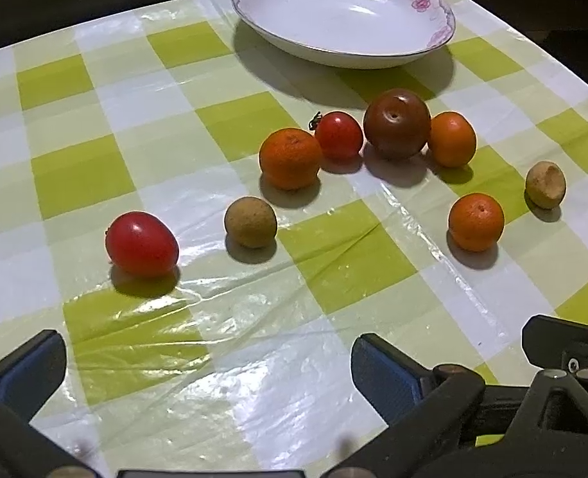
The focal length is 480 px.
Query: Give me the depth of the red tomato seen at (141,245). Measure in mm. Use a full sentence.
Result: Along the camera's viewing axis, the red tomato seen at (141,245) is 207mm out.
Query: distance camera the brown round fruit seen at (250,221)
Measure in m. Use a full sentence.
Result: The brown round fruit seen at (250,221) lies at roughly 0.229m from the camera.
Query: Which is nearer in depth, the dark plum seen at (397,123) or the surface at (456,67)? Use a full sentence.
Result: Measured from the camera, the closer of the dark plum seen at (397,123) and the surface at (456,67) is the dark plum seen at (397,123).
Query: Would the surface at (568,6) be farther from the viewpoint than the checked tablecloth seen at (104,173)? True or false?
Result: True
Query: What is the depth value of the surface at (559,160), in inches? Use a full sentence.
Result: The surface at (559,160) sits 11.9in from the camera.
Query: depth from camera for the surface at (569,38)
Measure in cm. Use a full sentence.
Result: The surface at (569,38) lies at roughly 94.4cm from the camera.
